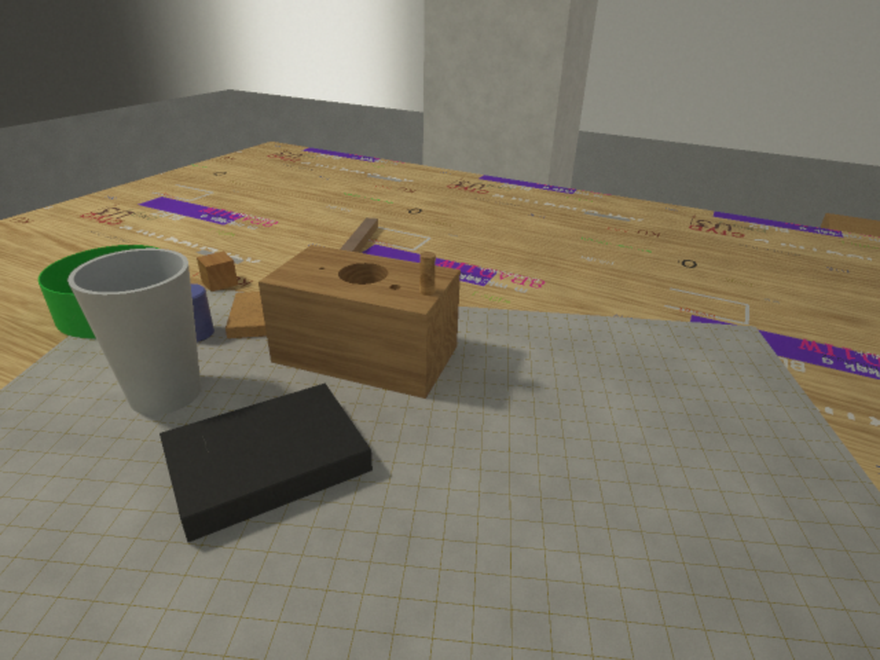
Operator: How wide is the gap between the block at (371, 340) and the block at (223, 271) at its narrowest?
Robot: around 11.4 cm
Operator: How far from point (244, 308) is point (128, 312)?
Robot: around 16.3 cm
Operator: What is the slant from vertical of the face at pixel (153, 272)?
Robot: around 6°
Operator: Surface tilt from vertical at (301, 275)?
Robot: around 90°
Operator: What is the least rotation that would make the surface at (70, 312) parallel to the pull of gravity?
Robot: around 1°
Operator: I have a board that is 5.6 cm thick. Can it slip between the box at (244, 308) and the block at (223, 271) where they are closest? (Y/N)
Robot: N
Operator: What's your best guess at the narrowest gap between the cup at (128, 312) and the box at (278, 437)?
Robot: around 4.2 cm
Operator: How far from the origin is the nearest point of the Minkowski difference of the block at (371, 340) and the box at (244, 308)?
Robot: around 2.5 cm
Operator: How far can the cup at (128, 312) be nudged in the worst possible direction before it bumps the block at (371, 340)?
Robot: around 4.8 cm
